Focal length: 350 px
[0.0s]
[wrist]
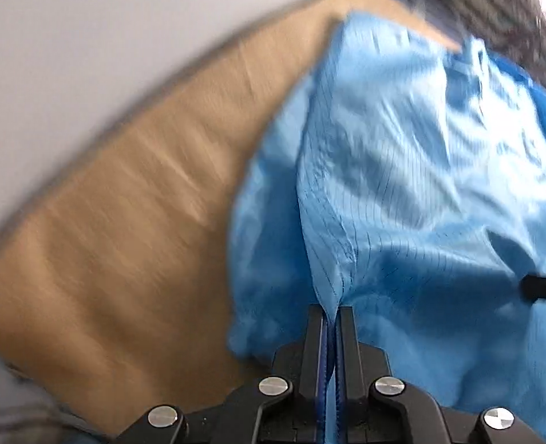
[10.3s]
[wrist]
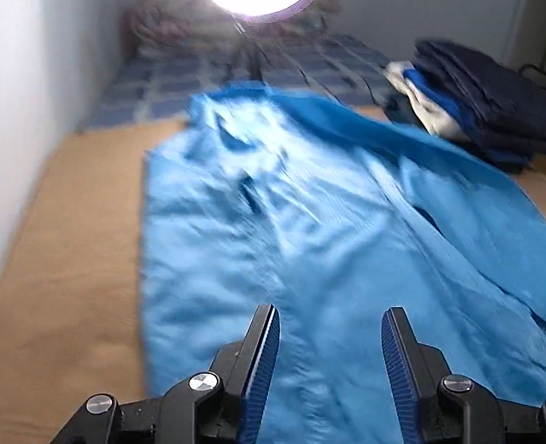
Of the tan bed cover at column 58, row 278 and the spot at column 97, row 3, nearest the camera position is the tan bed cover at column 58, row 278.
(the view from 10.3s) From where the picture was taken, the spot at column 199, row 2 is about 1009 millimeters away.
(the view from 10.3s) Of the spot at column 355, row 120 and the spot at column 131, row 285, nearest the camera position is the spot at column 131, row 285.
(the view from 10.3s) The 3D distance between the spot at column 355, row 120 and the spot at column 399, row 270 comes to 293 millimeters.
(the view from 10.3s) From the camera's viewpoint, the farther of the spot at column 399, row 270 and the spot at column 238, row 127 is the spot at column 238, row 127.
